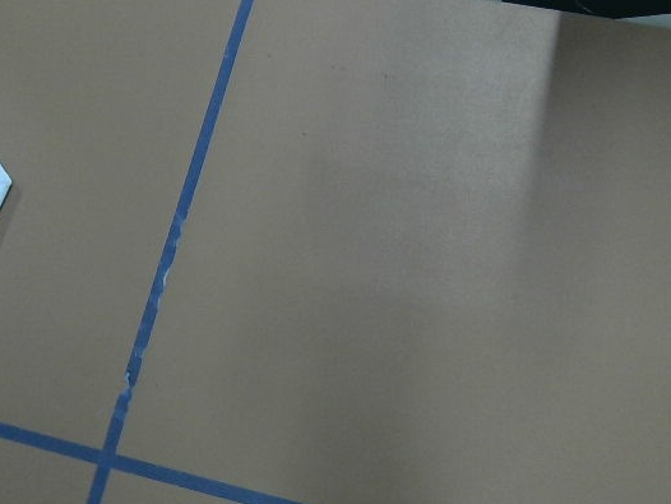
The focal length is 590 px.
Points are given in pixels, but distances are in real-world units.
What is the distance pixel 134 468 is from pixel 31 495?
76mm

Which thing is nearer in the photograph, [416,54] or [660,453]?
[660,453]

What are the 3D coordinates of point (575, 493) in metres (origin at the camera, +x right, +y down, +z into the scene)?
(0.159, 0.159, 0.380)

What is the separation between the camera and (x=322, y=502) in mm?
397

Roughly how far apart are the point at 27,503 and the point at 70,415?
6.6 centimetres

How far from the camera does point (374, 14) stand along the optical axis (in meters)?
0.472

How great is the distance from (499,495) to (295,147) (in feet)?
0.947

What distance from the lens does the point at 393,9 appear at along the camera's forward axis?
471 mm

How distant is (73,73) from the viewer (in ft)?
1.616

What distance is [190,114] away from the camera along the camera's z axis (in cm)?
47.2

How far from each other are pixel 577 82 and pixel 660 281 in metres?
0.160

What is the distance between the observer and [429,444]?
397mm

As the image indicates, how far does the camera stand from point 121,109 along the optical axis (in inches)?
18.92

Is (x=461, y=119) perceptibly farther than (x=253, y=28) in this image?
No

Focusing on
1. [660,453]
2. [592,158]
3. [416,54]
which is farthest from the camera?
[416,54]

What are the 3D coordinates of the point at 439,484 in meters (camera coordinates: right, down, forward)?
(0.070, 0.156, 0.391)

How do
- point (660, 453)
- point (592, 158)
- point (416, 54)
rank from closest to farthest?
point (660, 453) → point (592, 158) → point (416, 54)

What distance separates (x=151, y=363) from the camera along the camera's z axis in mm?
432

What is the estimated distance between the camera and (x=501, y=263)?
1.373ft

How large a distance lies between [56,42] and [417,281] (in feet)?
1.174

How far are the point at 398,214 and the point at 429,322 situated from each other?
0.082 m

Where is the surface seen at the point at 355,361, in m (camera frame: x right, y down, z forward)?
(0.014, 0.078, 0.415)
